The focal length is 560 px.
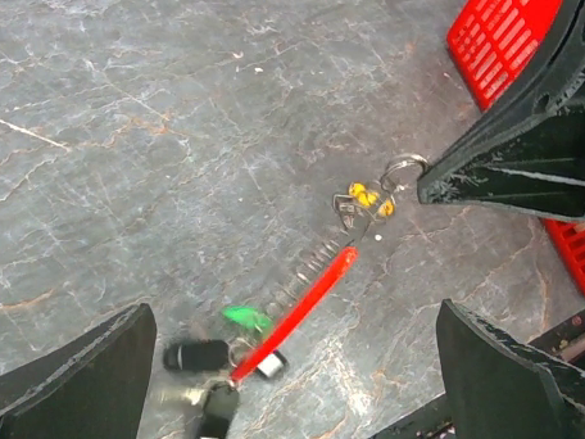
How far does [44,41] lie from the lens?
1.531ft

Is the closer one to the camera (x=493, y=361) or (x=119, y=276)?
(x=493, y=361)

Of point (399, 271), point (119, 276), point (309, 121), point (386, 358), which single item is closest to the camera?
point (119, 276)

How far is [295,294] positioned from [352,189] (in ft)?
0.432

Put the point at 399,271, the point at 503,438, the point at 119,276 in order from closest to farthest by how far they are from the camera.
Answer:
1. the point at 503,438
2. the point at 119,276
3. the point at 399,271

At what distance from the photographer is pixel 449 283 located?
532mm

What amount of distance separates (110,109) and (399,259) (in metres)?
0.286

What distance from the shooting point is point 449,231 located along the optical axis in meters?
0.566

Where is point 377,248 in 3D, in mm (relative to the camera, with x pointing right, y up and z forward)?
(79, -27, 513)

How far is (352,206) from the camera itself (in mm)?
522

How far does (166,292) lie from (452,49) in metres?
0.506

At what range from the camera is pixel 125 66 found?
1.606ft

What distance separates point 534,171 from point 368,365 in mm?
250

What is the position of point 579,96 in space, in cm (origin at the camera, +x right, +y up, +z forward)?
(11.0, 4.7, 21.2)

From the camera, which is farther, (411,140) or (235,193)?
(411,140)

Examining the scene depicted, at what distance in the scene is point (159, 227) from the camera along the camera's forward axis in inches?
16.88

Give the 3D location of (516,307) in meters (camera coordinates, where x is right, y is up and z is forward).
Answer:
(0.228, -0.090, 0.555)

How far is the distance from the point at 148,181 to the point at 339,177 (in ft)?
0.604

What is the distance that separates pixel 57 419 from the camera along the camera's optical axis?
88 millimetres

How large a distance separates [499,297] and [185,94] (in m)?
0.363

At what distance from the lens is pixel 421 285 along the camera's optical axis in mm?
514

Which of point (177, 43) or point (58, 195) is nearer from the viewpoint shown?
point (58, 195)

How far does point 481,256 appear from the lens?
1.868 feet
